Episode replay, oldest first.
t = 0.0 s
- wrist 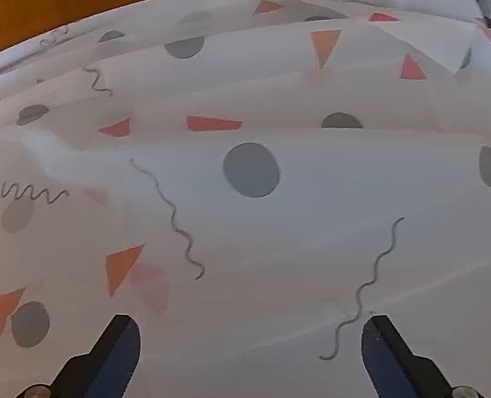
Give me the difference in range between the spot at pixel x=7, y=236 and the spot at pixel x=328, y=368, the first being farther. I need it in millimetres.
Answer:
The spot at pixel x=7, y=236 is farther by 60 millimetres.
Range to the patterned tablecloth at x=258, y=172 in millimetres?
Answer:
Roughly 196 millimetres.
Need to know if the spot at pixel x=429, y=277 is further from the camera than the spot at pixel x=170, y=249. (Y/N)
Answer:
N
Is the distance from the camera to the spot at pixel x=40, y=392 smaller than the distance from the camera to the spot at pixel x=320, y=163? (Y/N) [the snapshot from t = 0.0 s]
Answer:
Y
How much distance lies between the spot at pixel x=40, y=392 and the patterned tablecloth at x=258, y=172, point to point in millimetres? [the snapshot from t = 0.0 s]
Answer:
Just about 152 millimetres.
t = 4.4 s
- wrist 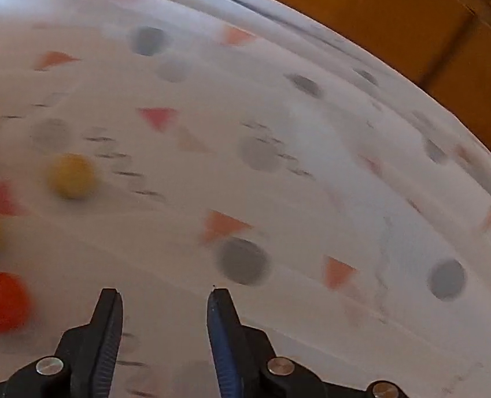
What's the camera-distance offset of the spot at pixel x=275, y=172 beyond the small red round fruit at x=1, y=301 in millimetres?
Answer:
The spot at pixel x=275, y=172 sits 128 millimetres further back.
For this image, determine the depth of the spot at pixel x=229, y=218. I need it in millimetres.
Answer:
223 millimetres from the camera.
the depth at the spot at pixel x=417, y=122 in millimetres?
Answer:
Estimated at 364 millimetres.
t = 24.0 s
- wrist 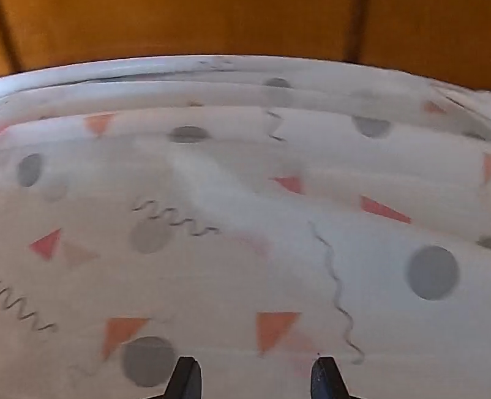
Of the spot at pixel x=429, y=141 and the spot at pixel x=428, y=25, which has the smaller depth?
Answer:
The spot at pixel x=429, y=141 is closest.
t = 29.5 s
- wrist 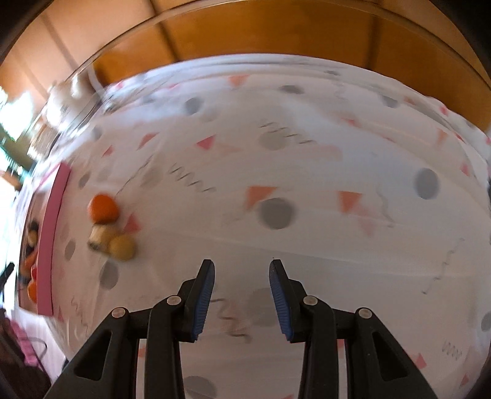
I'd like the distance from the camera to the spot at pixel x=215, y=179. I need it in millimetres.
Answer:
Depth: 184 millimetres.
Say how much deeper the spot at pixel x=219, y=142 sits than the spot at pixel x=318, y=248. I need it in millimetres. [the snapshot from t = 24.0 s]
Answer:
By about 59 millimetres.
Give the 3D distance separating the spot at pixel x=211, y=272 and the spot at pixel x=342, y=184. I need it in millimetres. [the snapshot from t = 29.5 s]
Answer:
roughly 139 millimetres
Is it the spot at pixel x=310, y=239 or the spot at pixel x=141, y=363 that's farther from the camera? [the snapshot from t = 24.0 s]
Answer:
The spot at pixel x=310, y=239.
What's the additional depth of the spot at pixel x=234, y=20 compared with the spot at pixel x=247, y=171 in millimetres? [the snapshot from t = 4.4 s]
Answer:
It's 70 millimetres farther away.
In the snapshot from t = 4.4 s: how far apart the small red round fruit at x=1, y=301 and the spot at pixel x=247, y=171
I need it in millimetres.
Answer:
About 175 millimetres, straight-line.
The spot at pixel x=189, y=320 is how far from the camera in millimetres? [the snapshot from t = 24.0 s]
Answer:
195 millimetres or so.
